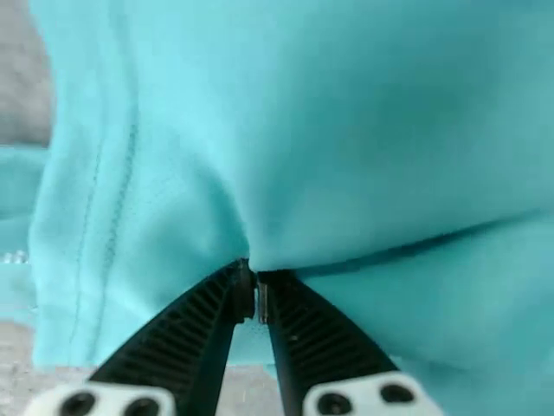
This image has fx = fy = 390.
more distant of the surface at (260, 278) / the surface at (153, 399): The surface at (260, 278)
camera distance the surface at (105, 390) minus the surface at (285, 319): -25mm
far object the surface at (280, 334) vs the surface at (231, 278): The surface at (231, 278)
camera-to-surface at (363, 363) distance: 85mm
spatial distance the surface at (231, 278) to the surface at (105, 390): 49mm
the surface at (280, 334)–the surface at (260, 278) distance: 28mm
